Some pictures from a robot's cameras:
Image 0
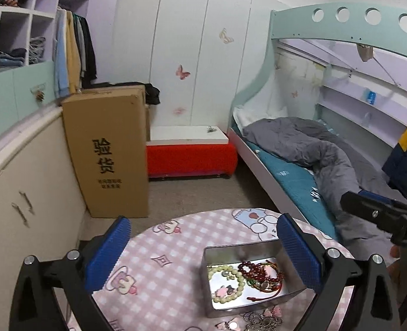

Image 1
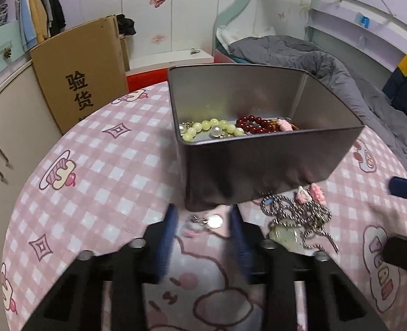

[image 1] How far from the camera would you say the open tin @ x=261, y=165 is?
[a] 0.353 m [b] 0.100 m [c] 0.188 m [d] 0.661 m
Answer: [b]
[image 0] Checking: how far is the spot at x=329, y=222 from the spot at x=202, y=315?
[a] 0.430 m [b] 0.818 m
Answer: [b]
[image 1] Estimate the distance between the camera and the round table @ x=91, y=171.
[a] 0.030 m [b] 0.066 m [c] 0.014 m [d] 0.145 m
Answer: [d]
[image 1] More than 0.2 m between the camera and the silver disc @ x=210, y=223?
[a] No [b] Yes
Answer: [a]
